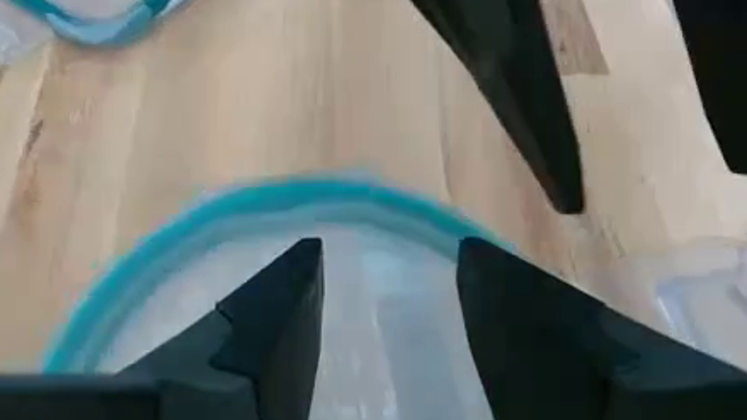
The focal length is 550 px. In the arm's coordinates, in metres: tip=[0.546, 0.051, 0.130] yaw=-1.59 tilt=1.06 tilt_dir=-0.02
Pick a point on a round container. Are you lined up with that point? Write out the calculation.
Round container: pixel (400, 410)
Spot straight below the gripper: (380, 416)
Gap right in the picture: about 0.007 m
Gap up in the picture: about 0.002 m
Picture right, in the arm's axes = (cos(yaw), sin(yaw)) = (cos(-1.59), sin(-1.59)) = (-0.019, -1.000)
Picture up, in the arm's axes = (-sin(yaw), cos(yaw)) = (1.000, -0.019)
Move = gap right * picture right + gap up * picture up = 0.007 * (-0.019, -1.000) + 0.002 * (1.000, -0.019) = (0.002, -0.007) m
New position = tip + move = (0.546, 0.051) + (0.002, -0.007) = (0.548, 0.044) m
Distance to move = sqrt(0.002^2 + (-0.007)^2) = 0.007 m
Lined up (within 0.02 m)? 0.007 < 0.02, so yes
